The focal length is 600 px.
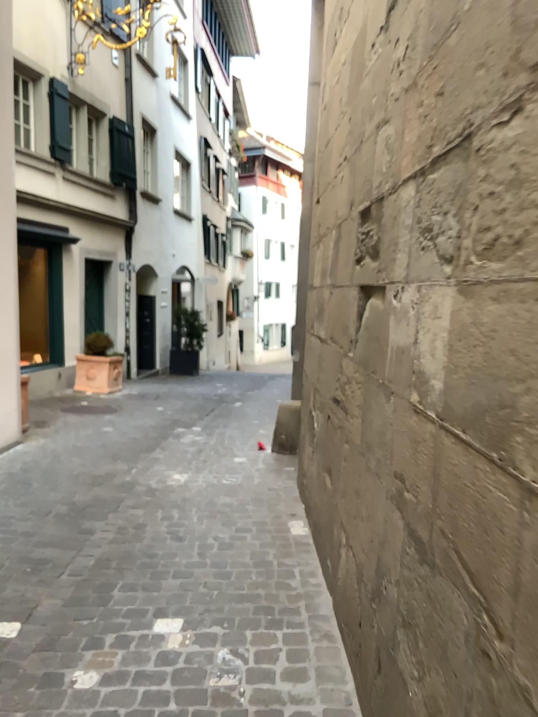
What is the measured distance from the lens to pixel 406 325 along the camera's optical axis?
1637 mm

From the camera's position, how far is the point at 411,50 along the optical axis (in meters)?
1.78

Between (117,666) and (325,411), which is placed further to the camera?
(325,411)

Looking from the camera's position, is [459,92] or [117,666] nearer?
[459,92]

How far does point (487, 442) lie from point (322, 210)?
113 inches

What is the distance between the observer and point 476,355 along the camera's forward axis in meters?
1.10

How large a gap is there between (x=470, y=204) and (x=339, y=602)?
5.39ft

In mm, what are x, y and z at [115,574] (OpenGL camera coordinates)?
(-717, -1048, -2824)

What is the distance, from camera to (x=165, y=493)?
404 centimetres

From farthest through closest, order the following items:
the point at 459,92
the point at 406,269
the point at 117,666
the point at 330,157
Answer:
the point at 330,157 > the point at 117,666 > the point at 406,269 > the point at 459,92

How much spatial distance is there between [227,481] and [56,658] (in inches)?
87.2

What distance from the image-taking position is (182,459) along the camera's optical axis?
4.93 metres

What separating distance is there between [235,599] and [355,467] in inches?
34.5

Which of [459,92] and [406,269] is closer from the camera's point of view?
[459,92]

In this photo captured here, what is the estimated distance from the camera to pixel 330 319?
319cm

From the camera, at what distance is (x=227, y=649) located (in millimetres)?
2193

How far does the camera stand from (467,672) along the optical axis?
3.50 ft

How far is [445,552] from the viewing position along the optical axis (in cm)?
122

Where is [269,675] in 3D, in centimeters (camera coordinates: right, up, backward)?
(0, -111, -205)

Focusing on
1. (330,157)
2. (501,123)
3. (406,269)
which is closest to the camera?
(501,123)

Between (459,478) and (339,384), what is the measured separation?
5.20ft

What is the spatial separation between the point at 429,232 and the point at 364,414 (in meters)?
0.78

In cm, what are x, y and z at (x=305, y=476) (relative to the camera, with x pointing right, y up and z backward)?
(23, -76, -365)
